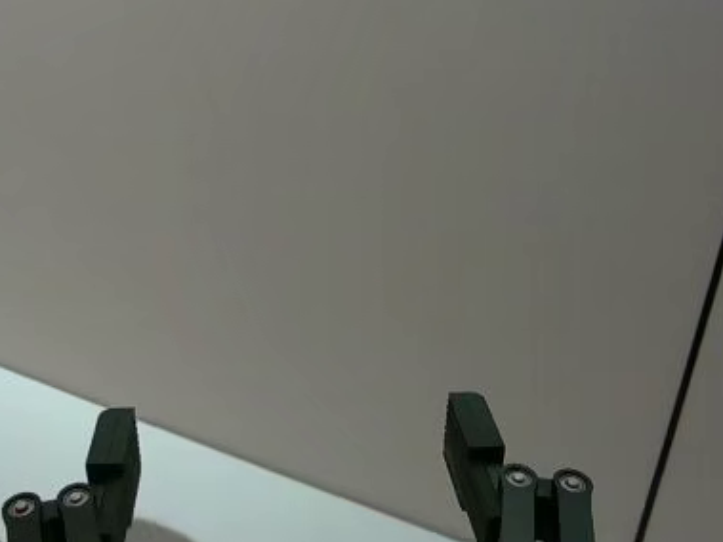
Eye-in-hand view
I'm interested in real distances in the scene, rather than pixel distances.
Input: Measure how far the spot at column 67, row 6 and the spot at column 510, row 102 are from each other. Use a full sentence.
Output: From the spot at column 67, row 6 to the spot at column 510, row 102 it is 29 centimeters.
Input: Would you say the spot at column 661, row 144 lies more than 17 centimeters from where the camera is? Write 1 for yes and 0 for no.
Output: 1
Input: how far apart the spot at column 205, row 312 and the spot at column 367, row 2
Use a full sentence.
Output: The straight-line distance between the spot at column 205, row 312 and the spot at column 367, row 2 is 23 centimeters.
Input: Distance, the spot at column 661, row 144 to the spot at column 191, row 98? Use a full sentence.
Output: The distance of the spot at column 661, row 144 from the spot at column 191, row 98 is about 27 centimeters.
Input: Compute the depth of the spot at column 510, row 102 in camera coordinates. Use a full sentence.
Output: The estimated depth of the spot at column 510, row 102 from the camera is 41 centimeters.
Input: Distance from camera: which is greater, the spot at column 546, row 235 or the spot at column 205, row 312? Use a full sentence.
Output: Checking the spot at column 546, row 235 against the spot at column 205, row 312, the farther from the camera turns out to be the spot at column 205, row 312.
